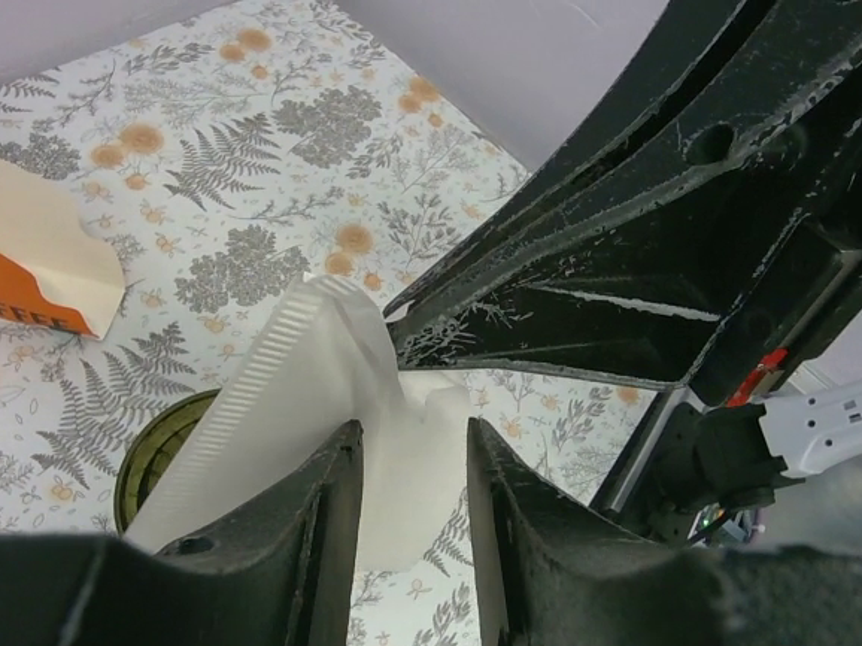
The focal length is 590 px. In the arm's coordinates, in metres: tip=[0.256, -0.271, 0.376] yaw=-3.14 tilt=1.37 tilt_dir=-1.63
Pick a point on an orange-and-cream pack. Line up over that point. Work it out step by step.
Orange-and-cream pack: pixel (15, 257)
Where the gripper would land: (402, 449)
Offset right in the image ≈ -0.232 m
Offset up in the image ≈ 0.224 m
Image right, in the arm's axes = (cos(yaw), sin(yaw)) = (cos(-3.14), sin(-3.14)) = (-1.000, -0.002)
Image up, in the arm's axes = (-sin(yaw), cos(yaw)) = (0.002, -1.000)
Move = offset right × image right + offset up × image up = -0.232 × (-1.000, -0.002) + 0.224 × (0.002, -1.000) = (0.232, -0.224) m
New position = tip + move = (0.256, -0.271) + (0.232, -0.224) = (0.488, -0.495) m
Length of the move = √(0.232² + (-0.224)²) = 0.322 m
Lined up to begin with (within 0.02 m)? 0.322 ≥ 0.02, so no
